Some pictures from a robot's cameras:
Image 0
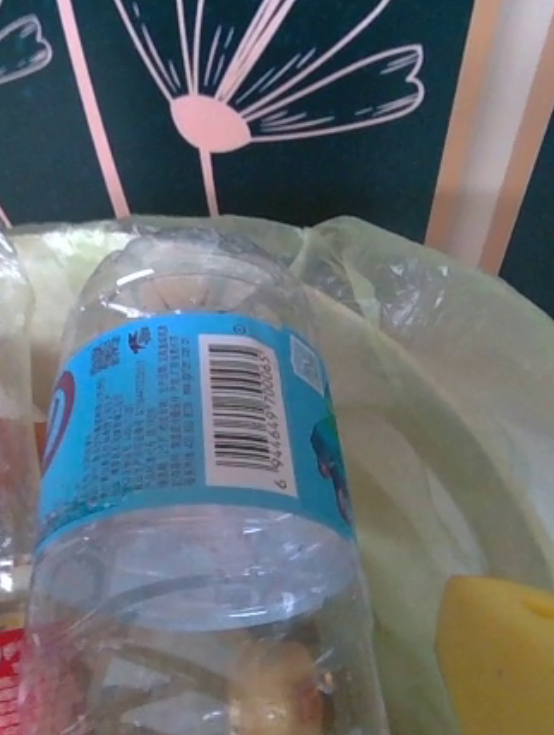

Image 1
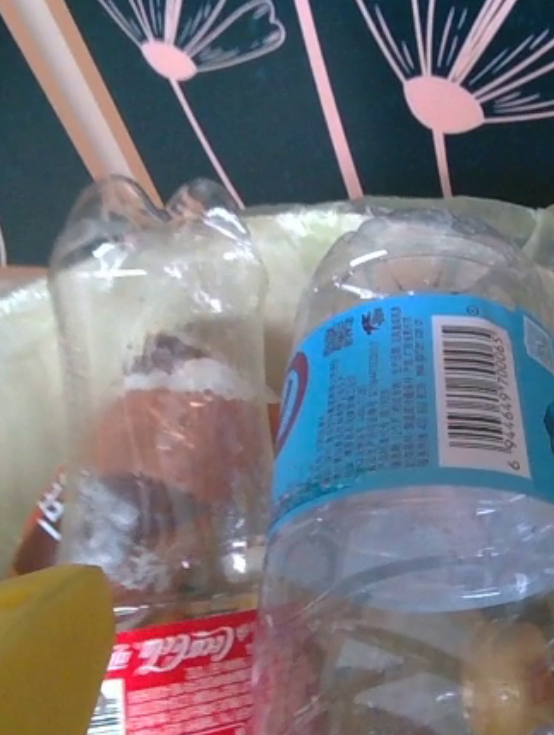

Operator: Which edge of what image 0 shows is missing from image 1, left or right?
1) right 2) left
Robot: 1
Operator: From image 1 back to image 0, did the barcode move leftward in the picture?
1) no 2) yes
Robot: 2
